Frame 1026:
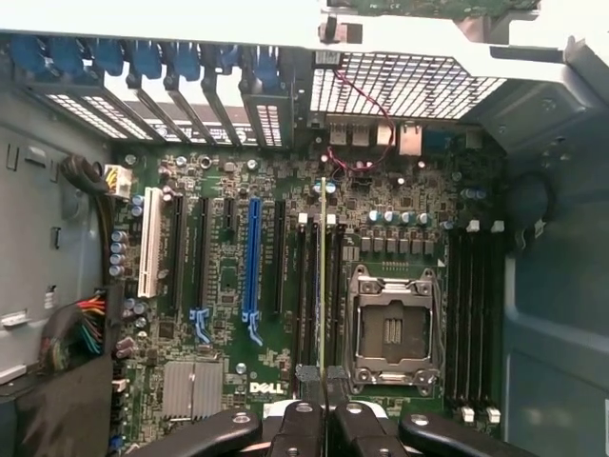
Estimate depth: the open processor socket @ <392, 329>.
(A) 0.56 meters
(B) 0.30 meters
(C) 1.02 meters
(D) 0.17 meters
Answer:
B
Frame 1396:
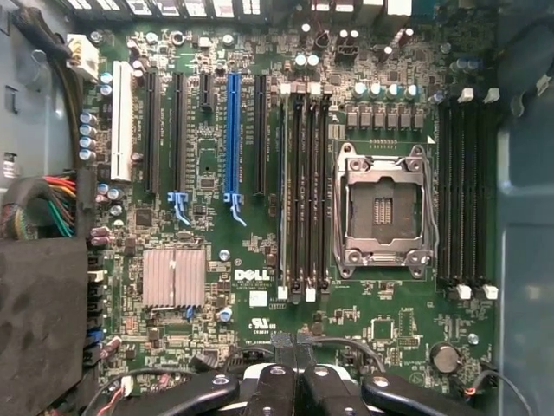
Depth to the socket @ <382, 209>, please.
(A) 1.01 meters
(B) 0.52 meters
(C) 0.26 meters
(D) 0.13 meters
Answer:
C
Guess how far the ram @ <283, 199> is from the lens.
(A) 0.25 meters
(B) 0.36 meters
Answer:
A
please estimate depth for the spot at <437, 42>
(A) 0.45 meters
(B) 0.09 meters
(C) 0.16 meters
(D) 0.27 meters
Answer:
D
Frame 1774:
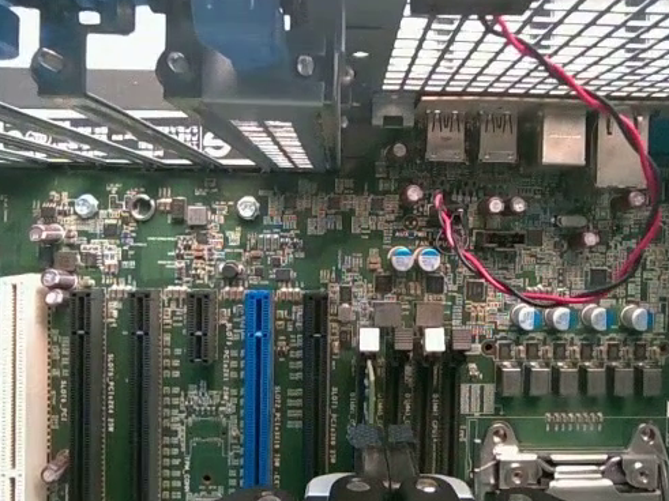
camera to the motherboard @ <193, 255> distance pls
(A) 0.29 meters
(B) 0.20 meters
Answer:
B
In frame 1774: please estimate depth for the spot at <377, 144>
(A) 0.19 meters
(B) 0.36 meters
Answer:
A
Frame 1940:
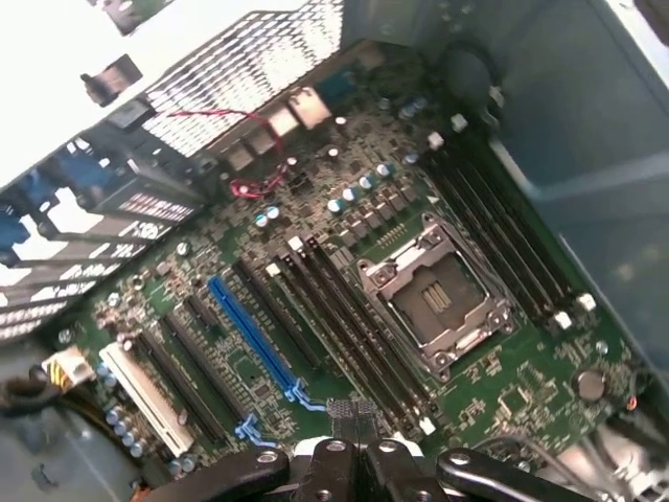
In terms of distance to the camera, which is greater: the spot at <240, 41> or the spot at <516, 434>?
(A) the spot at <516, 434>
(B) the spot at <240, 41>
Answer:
A
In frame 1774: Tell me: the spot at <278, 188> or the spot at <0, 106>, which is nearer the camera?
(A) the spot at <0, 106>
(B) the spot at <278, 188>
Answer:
A
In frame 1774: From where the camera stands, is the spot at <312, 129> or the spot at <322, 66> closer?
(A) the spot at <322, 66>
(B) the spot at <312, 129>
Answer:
A
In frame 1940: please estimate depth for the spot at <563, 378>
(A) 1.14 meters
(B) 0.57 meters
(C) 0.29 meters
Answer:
C
